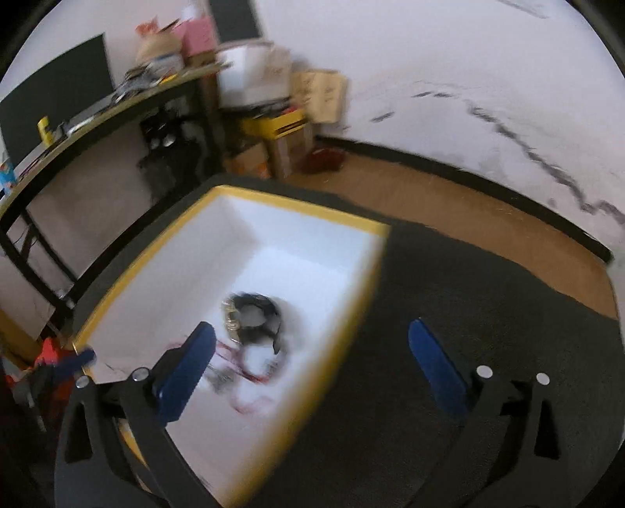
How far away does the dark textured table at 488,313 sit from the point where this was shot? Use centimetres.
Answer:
26.6 cm
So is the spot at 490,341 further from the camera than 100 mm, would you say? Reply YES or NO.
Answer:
YES
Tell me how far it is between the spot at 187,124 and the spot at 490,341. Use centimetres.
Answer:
130.0 cm
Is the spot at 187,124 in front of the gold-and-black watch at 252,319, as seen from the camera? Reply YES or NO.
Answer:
NO
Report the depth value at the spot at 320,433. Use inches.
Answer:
7.9 in
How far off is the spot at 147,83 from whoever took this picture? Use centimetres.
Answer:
61.8 cm
